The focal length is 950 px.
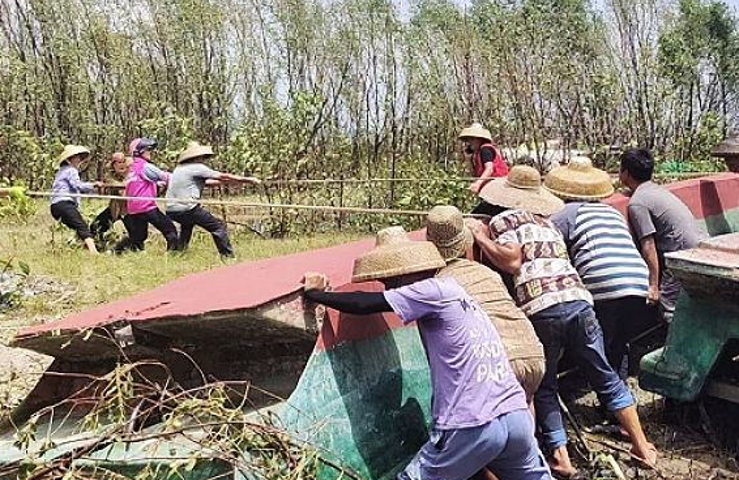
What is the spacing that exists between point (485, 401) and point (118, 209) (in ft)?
24.6

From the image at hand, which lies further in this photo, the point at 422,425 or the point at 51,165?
the point at 51,165

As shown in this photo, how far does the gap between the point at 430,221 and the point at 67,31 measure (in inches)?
482

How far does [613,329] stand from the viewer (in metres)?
5.34

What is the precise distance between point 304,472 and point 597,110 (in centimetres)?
1149

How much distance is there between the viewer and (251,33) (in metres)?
14.8

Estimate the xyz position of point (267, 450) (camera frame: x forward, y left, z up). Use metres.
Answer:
(3.04, 0.33, -0.67)

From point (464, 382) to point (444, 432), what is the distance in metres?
0.20

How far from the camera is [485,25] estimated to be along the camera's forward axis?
1406 centimetres

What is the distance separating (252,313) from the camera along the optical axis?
3.54 metres

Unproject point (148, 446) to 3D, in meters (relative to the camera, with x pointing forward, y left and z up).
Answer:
(3.28, 0.77, -0.72)

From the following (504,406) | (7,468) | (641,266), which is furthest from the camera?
(641,266)

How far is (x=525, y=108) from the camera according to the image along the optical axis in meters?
13.4

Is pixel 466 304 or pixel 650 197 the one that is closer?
pixel 466 304

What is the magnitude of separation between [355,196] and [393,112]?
1.36 meters

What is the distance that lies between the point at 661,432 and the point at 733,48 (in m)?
12.9

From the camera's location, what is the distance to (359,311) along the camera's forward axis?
365 centimetres

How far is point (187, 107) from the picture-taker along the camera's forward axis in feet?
48.4

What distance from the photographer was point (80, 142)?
14730 mm

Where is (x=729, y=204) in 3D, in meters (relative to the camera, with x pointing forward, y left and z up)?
(8.44, -3.17, 0.32)

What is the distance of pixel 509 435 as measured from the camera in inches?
144

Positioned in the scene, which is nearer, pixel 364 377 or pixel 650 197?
pixel 364 377

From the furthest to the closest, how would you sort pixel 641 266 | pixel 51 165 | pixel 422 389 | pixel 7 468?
1. pixel 51 165
2. pixel 641 266
3. pixel 422 389
4. pixel 7 468
